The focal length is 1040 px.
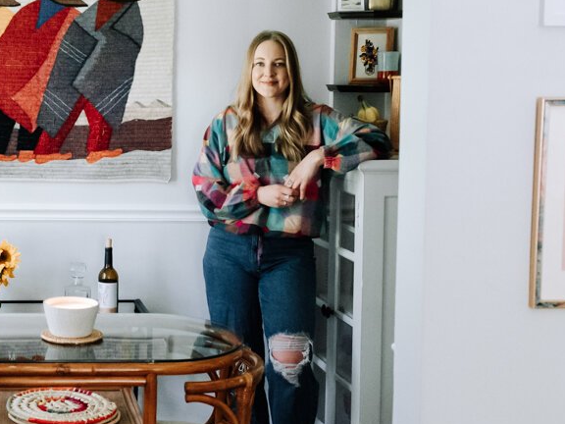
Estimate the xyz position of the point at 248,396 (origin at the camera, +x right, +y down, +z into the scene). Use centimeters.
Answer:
(-10, 49, 284)

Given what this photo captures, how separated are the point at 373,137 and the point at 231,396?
1.04 metres

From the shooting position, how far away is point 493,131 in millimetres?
1915

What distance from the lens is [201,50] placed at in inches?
158

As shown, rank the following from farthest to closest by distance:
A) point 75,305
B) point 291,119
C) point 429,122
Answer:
1. point 291,119
2. point 75,305
3. point 429,122

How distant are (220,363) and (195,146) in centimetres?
137

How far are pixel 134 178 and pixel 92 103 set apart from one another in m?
0.33

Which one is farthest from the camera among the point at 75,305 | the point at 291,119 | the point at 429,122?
the point at 291,119

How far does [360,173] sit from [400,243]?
1.59 meters

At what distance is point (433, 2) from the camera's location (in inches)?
73.0

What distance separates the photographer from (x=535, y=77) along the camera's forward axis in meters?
1.92

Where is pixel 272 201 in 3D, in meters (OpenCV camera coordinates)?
(-0.04, -0.04, 3.69)

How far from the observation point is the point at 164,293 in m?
4.08

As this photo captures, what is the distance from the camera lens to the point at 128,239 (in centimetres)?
401

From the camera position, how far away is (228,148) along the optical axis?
374cm

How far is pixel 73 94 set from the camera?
153 inches

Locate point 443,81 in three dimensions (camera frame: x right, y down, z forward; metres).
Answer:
(0.27, -0.23, 1.88)

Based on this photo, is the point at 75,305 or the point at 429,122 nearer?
the point at 429,122

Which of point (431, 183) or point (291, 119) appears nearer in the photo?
point (431, 183)

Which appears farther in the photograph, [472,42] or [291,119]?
[291,119]

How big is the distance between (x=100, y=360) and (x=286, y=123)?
129cm

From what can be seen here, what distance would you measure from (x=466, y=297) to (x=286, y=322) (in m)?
1.86

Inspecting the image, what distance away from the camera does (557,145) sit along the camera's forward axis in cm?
194
